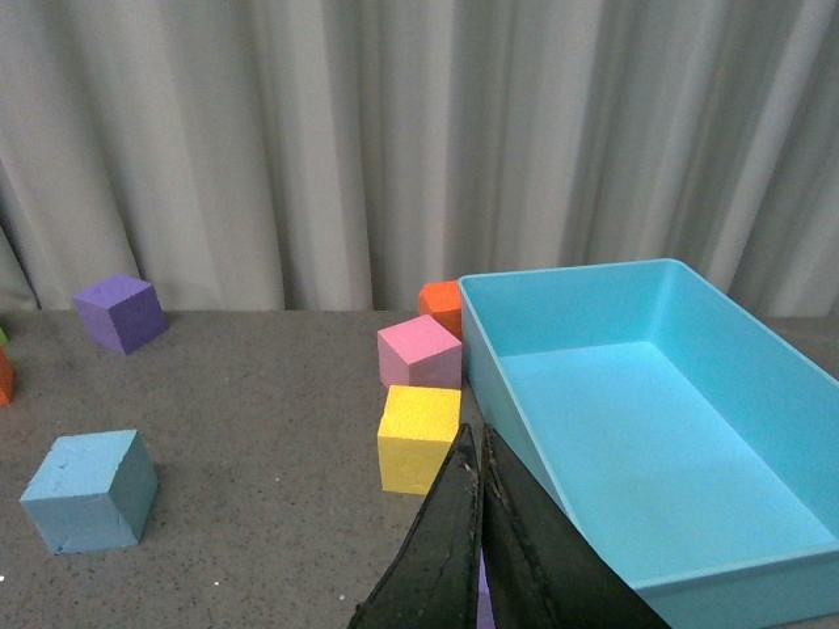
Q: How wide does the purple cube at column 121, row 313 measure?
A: ~8.4 centimetres
